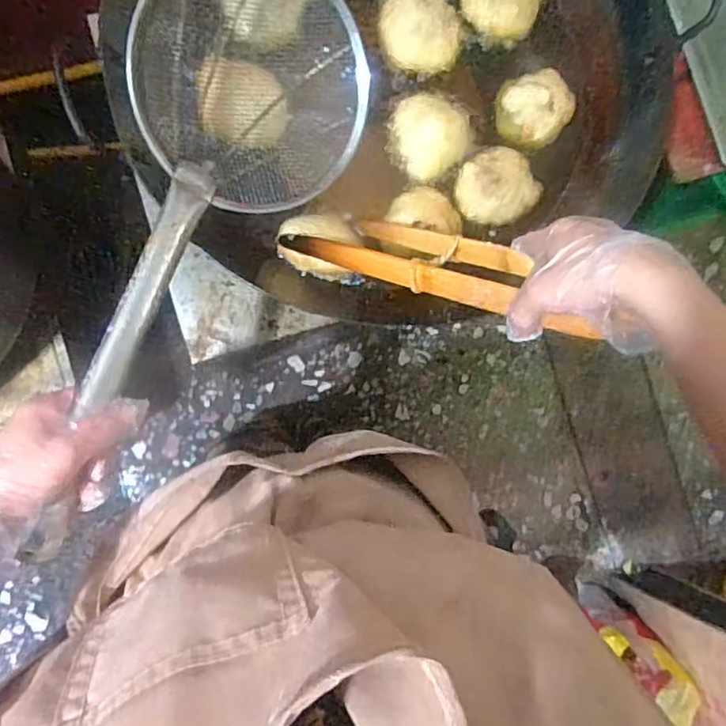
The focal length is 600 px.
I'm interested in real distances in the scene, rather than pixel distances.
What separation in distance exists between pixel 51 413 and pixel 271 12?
18.05 inches

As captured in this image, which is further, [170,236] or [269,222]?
[269,222]

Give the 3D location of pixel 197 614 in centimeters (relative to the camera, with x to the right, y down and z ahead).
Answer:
(-6.9, 10.4, 25.0)

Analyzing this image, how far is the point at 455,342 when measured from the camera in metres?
1.428

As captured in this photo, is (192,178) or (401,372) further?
(401,372)

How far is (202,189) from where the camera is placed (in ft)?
1.743

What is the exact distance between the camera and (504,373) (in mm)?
1437

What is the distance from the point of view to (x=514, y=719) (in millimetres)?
211

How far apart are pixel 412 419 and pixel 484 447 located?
18.4 centimetres

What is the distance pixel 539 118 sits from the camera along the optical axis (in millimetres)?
644

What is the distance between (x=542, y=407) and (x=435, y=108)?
984 millimetres

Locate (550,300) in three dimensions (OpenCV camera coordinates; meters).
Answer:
(0.122, -0.040, 0.394)

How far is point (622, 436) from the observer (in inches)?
57.47

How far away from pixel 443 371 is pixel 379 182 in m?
0.786

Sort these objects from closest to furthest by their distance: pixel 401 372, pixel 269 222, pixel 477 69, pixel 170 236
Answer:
pixel 170 236 < pixel 269 222 < pixel 477 69 < pixel 401 372

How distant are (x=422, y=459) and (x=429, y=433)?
3.196ft

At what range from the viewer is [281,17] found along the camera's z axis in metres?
0.624

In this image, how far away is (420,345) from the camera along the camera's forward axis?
142.0cm

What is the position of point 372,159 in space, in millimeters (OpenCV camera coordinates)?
(10, -234, 697)

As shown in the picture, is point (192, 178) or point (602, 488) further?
point (602, 488)

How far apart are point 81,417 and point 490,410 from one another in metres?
1.121

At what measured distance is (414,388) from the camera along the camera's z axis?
4.666 ft

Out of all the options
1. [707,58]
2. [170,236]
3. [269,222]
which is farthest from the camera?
[707,58]
